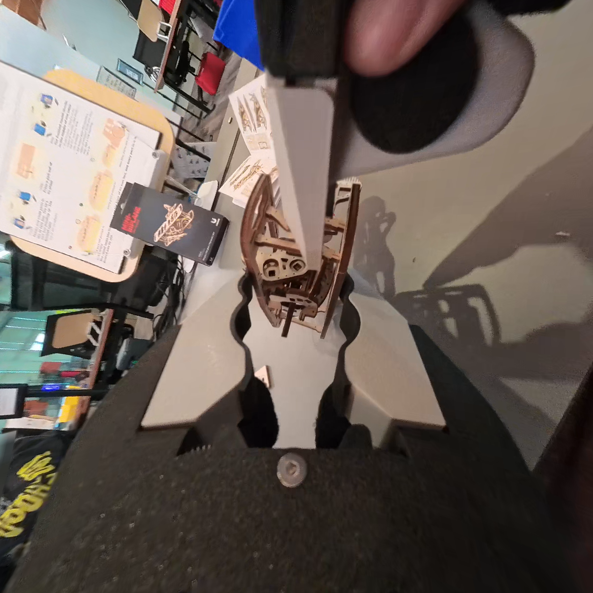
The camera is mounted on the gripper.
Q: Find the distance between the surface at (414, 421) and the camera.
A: about 62 millimeters
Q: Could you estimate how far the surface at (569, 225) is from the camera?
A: about 119 millimeters
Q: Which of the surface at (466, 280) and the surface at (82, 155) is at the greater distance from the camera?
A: the surface at (82, 155)
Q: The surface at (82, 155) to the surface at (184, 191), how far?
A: about 3995 millimeters
